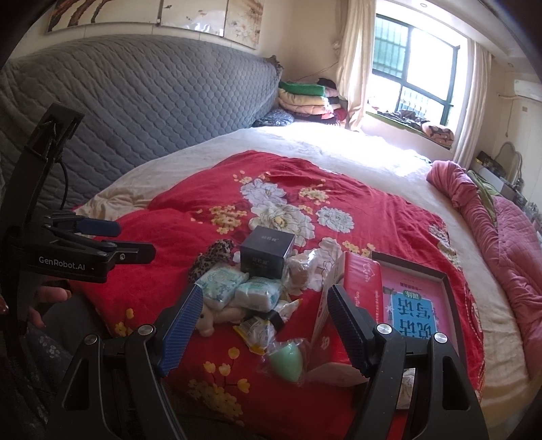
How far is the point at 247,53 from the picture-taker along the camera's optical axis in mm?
1206

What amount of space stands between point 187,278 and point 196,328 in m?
0.11

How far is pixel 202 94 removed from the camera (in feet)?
2.75

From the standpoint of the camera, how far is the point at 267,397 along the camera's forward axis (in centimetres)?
20.3

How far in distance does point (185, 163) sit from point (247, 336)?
2.122 feet

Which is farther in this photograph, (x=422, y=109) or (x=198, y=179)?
(x=422, y=109)

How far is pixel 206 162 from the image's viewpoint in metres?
0.72

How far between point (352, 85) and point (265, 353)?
9.210 feet

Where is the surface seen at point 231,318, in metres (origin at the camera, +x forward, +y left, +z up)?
(0.268, 0.049, -0.119)

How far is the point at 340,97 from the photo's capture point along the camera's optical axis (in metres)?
2.12

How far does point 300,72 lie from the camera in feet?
7.03

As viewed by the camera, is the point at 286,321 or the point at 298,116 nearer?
the point at 286,321

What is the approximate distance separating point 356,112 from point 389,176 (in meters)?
1.81

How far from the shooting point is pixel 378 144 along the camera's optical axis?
1425mm

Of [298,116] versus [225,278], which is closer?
[225,278]

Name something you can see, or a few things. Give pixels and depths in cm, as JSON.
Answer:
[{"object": "pink-and-blue printed sheet", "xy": [413, 308], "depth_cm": 31.2}, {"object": "red carton", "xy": [359, 284], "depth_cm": 25.4}]

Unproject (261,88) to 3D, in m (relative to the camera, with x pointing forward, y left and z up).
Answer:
(1.333, 0.044, 1.104)

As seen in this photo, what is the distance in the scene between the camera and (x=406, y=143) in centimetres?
220.8
